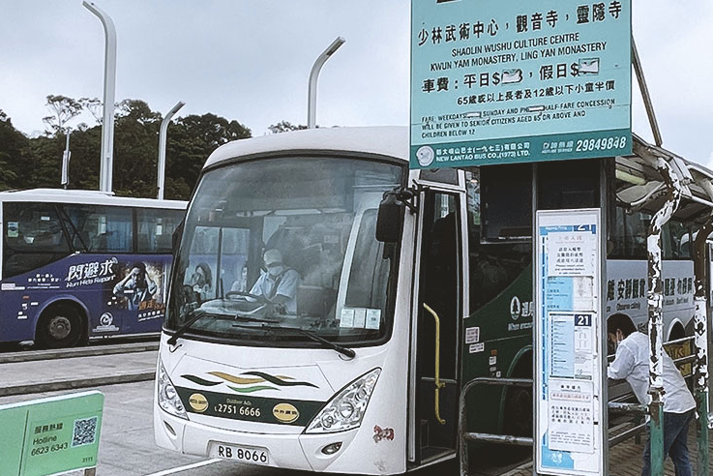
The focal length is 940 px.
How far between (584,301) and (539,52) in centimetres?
155

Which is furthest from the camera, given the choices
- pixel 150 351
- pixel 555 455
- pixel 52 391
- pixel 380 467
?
pixel 150 351

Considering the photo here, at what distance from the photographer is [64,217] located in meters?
19.7

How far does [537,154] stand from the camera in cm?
564

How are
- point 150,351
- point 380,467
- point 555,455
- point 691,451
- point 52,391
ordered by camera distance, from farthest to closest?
point 150,351 > point 52,391 > point 691,451 > point 380,467 > point 555,455

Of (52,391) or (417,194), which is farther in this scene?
(52,391)

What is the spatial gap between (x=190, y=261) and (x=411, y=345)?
2.05 m

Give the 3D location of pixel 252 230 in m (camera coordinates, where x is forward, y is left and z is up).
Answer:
(7.61, 0.83, 0.06)

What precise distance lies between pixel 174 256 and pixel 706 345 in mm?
4396

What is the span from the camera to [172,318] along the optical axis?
25.9 feet

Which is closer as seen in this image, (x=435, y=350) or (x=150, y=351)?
(x=435, y=350)

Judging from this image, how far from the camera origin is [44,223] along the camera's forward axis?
63.7 feet

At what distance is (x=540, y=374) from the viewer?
5.70 meters

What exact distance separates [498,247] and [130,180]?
60723mm

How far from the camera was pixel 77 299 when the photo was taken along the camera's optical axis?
65.8ft

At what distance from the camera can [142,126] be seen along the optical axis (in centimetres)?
6803

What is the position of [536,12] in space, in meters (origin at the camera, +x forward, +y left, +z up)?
(5.74, -1.12, 1.40)

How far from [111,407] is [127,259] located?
351 inches

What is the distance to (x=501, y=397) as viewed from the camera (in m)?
8.49

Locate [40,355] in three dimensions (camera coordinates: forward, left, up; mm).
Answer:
(18155, 5907, -2203)

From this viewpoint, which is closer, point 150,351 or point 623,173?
point 623,173

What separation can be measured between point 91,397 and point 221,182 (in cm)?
409

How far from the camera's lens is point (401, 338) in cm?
711
